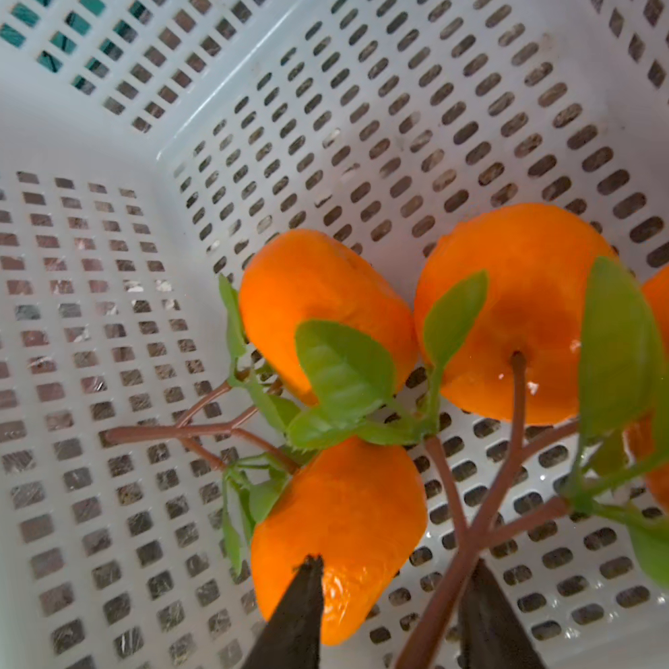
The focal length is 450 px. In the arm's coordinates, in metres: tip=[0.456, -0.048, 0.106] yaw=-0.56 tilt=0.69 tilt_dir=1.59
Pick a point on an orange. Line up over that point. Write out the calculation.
Orange: pixel (349, 513)
Where the gripper would land: (480, 491)
Gap right in the picture ≈ -0.026 m
Gap up in the picture ≈ 0.004 m
Picture right, in the arm's axes = (cos(yaw), sin(yaw)) = (cos(-0.56), sin(-0.56)) = (0.847, -0.531)
Picture up, in the arm's axes = (-sin(yaw), cos(yaw)) = (0.531, 0.847)
Move = gap right × picture right + gap up × picture up = -0.026 × (0.847, -0.531) + 0.004 × (0.531, 0.847) = (-0.020, 0.017) m
Goal = tip + move = (0.456, -0.048) + (-0.020, 0.017) = (0.436, -0.031) m
Distance to move = √((-0.020)² + 0.017²) = 0.026 m
Already lined up (within 0.02 m)? 0.026 ≥ 0.02, so no
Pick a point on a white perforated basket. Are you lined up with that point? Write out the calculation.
White perforated basket: pixel (139, 89)
Where the gripper would land: (480, 491)
Gap right in the picture ≈ -0.151 m
Gap up in the picture ≈ 0.166 m
Picture right, in the arm's axes = (cos(yaw), sin(yaw)) = (cos(-0.56), sin(-0.56)) = (0.847, -0.531)
Picture up, in the arm's axes = (-sin(yaw), cos(yaw)) = (0.531, 0.847)
Move = gap right × picture right + gap up × picture up = -0.151 × (0.847, -0.531) + 0.166 × (0.531, 0.847) = (-0.040, 0.221) m
Goal = tip + move = (0.456, -0.048) + (-0.040, 0.221) = (0.416, 0.173) m
Distance to move = √((-0.040)² + 0.221²) = 0.225 m
Lined up (within 0.02 m)? 0.225 ≥ 0.02, so no
